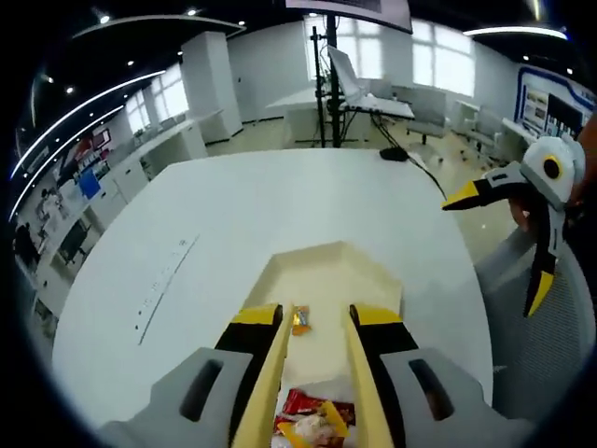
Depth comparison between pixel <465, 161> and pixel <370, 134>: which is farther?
Pixel <370, 134>.
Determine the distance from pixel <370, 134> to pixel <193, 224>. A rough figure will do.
309 centimeters.
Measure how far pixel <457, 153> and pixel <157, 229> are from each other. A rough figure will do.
346 centimeters.
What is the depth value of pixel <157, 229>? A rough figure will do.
44 centimeters.
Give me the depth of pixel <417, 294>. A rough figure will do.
25 centimeters.
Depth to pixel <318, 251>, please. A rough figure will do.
31 centimeters.
